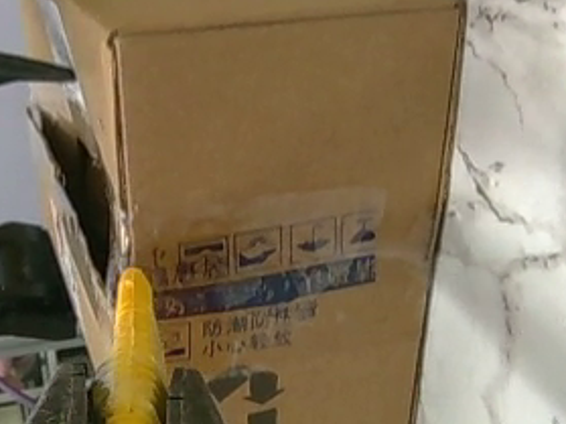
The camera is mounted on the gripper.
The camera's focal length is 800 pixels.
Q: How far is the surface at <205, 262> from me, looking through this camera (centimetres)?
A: 20.9cm.
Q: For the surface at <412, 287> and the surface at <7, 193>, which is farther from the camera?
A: The surface at <7, 193>.
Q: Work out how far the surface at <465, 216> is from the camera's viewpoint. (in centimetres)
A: 22.5cm.
